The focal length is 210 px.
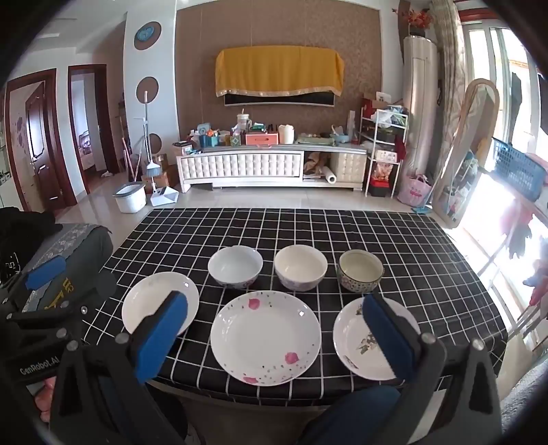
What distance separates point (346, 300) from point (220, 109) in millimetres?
2002

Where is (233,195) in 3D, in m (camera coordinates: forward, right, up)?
(1.775, -0.359, 0.316)

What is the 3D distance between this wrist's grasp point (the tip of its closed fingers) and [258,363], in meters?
0.245

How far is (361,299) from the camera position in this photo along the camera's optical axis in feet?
1.201

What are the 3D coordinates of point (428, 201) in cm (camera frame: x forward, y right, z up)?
(164.9, 152.4, 30.4)

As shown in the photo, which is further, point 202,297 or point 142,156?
point 142,156

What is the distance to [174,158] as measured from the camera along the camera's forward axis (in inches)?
78.79

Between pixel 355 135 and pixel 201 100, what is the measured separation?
5.091ft

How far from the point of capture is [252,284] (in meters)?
0.447

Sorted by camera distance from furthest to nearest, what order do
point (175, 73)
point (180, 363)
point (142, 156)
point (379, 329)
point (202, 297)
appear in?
1. point (142, 156)
2. point (175, 73)
3. point (202, 297)
4. point (180, 363)
5. point (379, 329)

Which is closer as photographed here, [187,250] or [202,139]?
[187,250]

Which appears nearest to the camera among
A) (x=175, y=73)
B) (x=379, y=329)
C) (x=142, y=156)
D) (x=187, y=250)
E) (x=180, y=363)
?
(x=379, y=329)

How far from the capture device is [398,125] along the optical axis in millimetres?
1401

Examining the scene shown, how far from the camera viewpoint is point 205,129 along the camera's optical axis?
178.2 centimetres

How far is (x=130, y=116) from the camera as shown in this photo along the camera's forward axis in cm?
166.7

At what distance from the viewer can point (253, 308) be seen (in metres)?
0.382

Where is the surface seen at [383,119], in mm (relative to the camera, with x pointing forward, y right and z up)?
(1398, 908, 937)

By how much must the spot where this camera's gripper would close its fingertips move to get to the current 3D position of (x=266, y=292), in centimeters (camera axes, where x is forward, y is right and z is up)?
(26.0, -1.6, -7.9)

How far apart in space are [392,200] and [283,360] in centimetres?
189.0

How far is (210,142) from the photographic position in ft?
5.358

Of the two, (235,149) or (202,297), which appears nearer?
(202,297)

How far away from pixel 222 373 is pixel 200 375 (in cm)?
3.7

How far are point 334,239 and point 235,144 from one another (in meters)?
1.368

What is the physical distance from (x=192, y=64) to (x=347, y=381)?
7.881ft

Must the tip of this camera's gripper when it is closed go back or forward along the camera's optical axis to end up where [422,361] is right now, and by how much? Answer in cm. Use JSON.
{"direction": "back", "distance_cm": 7.7}

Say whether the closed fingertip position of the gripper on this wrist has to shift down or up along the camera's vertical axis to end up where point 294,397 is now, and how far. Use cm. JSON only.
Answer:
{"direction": "down", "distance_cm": 22.1}

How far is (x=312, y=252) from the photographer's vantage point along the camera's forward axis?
17.95 inches
